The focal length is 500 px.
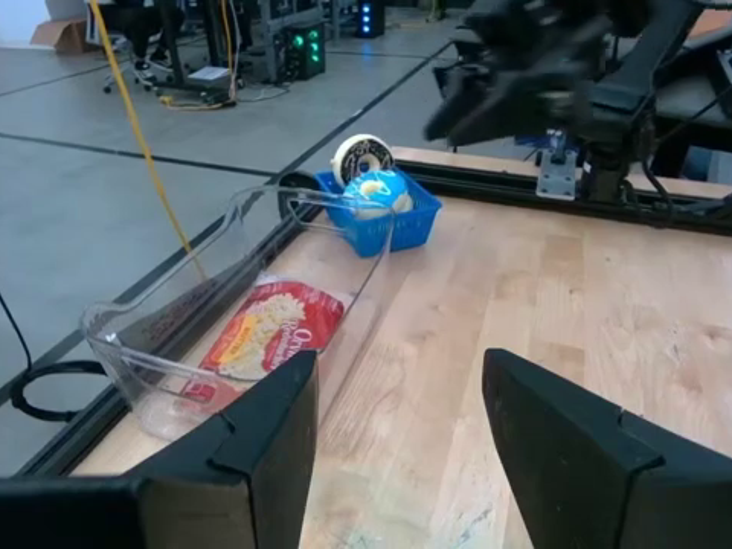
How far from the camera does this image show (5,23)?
5.52 m

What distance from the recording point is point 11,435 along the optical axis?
52.11 inches

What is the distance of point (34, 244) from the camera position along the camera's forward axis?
2.23 meters

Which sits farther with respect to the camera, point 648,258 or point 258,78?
point 258,78

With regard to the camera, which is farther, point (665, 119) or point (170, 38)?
point (170, 38)

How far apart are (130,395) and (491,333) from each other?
12.55 inches

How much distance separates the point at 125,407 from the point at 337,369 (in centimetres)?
17.5

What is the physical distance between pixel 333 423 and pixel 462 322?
0.17m

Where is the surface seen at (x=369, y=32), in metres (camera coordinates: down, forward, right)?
(-3.004, 6.149, 0.042)

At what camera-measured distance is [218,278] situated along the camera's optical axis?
52.1 cm

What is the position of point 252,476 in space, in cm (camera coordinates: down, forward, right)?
(2.4, 5.9, -1.4)

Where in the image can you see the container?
(166,359)

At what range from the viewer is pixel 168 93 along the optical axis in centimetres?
431.8

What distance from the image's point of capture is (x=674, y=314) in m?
0.49

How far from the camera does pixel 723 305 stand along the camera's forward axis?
0.51 meters

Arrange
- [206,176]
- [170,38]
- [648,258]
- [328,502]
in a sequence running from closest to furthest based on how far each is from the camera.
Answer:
[328,502] < [648,258] < [206,176] < [170,38]

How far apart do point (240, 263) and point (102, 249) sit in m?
1.96

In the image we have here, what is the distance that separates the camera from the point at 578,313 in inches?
19.56
